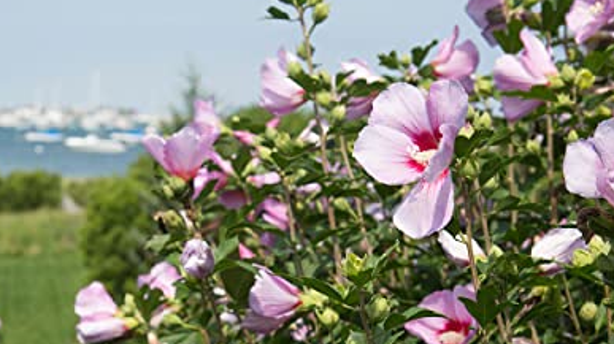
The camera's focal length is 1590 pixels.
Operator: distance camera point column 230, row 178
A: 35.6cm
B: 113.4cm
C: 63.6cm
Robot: B
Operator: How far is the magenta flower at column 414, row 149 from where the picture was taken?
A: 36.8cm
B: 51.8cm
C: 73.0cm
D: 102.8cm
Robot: D
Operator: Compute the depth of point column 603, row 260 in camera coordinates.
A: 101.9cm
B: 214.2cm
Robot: A
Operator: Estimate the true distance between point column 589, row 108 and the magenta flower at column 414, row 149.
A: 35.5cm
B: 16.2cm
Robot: B
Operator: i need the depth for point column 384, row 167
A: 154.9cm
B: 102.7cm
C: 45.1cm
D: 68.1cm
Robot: B
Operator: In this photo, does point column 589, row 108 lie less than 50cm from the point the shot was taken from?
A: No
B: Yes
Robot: A
